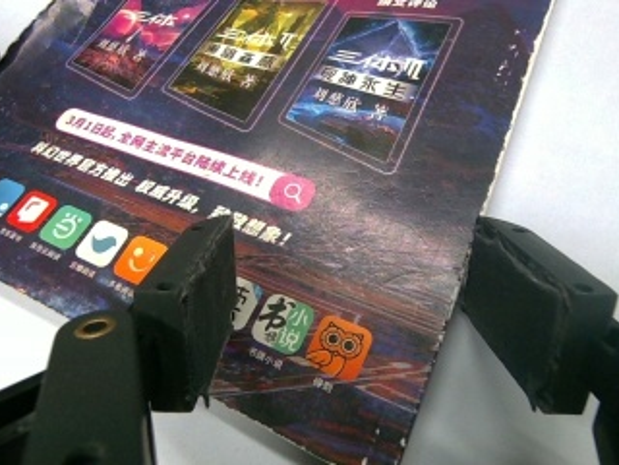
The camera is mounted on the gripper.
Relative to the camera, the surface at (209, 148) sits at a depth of 0.13 m.
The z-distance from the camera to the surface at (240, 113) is 0.13 m.
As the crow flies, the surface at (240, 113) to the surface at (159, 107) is 0.03 m.
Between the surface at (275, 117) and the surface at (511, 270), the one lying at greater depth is the surface at (275, 117).
